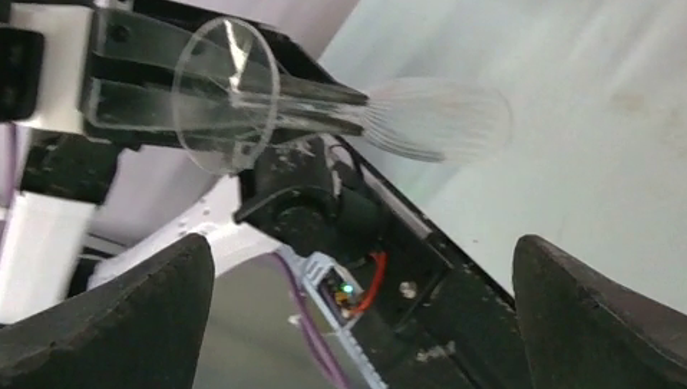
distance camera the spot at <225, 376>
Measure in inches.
About 25.9 in.

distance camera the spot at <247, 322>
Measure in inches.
About 26.2 in.

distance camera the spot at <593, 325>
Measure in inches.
About 3.8 in.

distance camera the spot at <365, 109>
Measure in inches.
About 10.9 in.

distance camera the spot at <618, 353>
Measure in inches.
About 3.4 in.

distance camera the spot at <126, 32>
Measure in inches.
About 10.8 in.

